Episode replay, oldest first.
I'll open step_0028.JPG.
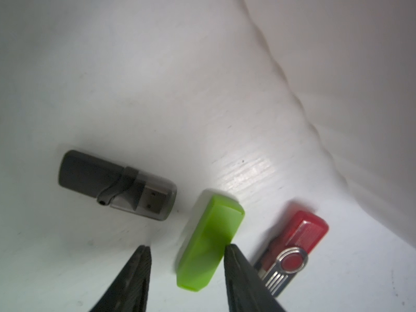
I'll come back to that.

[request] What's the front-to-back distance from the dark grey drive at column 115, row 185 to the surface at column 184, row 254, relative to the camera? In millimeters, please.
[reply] 24
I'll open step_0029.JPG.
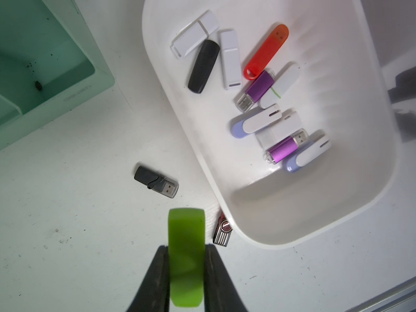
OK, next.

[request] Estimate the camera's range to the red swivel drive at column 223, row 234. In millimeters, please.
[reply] 226
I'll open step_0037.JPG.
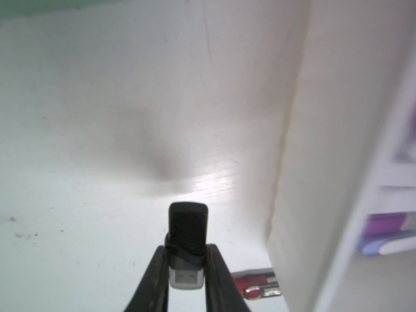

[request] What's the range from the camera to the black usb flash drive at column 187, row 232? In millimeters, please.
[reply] 87
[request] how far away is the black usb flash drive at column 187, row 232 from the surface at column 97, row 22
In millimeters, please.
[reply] 108
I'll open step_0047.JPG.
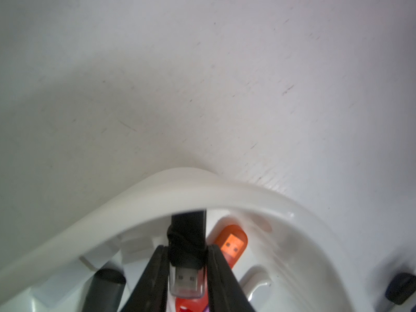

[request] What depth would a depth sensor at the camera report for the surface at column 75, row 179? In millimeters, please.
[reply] 90
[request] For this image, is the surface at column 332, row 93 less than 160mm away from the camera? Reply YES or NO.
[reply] YES.
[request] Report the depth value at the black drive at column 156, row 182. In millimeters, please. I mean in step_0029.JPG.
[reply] 205
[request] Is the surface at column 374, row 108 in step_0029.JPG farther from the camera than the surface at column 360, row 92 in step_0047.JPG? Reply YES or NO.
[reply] YES.
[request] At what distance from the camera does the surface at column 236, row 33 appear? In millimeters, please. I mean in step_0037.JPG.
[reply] 91
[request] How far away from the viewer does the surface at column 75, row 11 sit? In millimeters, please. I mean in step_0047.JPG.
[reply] 77
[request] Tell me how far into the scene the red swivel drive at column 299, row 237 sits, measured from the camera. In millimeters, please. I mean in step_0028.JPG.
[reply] 102
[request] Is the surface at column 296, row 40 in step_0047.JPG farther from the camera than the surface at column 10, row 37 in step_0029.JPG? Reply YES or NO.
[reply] NO.
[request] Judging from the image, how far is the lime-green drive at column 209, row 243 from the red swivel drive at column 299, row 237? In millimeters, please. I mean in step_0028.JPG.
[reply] 49
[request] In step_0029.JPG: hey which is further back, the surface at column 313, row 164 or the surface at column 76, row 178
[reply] surface at column 313, row 164
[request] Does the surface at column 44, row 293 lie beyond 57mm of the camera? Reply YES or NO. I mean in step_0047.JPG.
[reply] YES.
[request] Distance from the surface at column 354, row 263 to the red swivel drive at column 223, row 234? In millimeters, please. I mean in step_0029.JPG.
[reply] 196
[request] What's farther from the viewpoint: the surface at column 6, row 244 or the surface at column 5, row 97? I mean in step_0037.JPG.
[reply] surface at column 6, row 244
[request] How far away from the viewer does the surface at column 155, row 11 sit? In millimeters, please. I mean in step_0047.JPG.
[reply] 85
